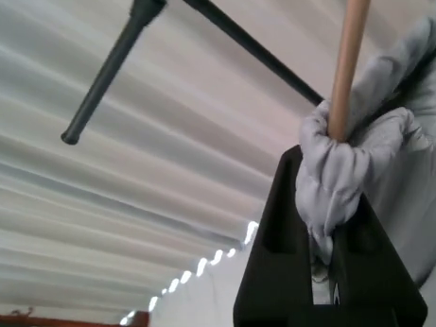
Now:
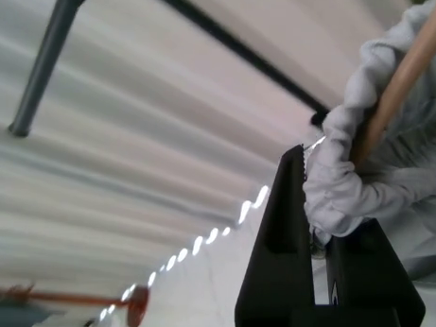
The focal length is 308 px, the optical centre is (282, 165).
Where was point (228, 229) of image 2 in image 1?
[233, 250]
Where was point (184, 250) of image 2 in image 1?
[188, 272]
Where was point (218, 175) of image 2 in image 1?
[225, 194]
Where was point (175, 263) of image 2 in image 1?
[178, 285]
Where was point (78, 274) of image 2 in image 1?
[78, 298]
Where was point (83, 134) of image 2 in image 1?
[98, 153]
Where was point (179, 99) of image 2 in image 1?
[191, 120]
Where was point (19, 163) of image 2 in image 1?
[34, 182]
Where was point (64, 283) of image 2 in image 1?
[64, 309]
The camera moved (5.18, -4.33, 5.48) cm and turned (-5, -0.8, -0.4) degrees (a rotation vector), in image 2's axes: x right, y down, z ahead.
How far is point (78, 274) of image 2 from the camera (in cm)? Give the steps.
In image 1: (78, 298)
Lens distortion: small
Without the rotation = (78, 298) rotated by (5, 0.8, 0.4) degrees = (90, 265)
Shift in x = 90 − 78 = 12 px
Pixels from centre = 90 − 282 = -192 px
Depth = (focal length × move right − pixels from centre × move ahead) ÷ shift = (308 × 5.18 − (-192) × 5.48) ÷ 12 = (1595.44 − (-1052.16)) ÷ 12 = 2647.6 ÷ 12 = 220.6 cm
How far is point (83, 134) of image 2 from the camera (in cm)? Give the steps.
In image 1: (98, 153)
Lens distortion: small
Without the rotation = (98, 153) rotated by (5, 0.8, 0.4) degrees = (103, 125)
Shift in x = 103 − 83 = 20 px
Pixels from centre = 103 − 282 = -179 px
Depth = (focal length × move right − pixels from centre × move ahead) ÷ shift = (308 × 5.18 − (-179) × 5.48) ÷ 20 = (1595.44 − (-980.92)) ÷ 20 = 2576.36 ÷ 20 = 128.8 cm
